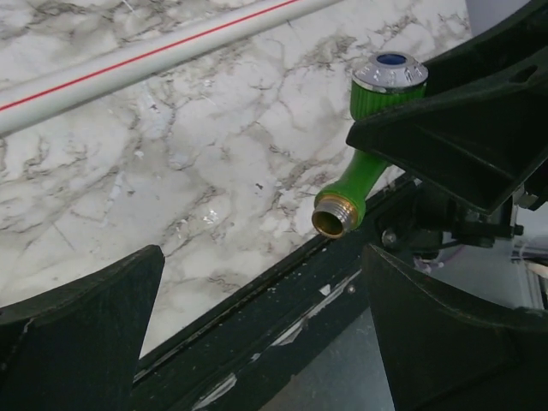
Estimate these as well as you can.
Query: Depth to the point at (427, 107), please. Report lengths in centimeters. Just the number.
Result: 15.2
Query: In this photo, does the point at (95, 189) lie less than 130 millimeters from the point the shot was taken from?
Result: No.
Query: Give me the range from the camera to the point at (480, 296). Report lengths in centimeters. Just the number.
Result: 66.1
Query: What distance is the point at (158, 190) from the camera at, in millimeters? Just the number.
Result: 325
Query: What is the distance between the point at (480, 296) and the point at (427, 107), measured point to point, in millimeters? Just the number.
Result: 649
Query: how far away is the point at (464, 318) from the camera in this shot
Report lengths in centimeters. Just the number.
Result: 6.9
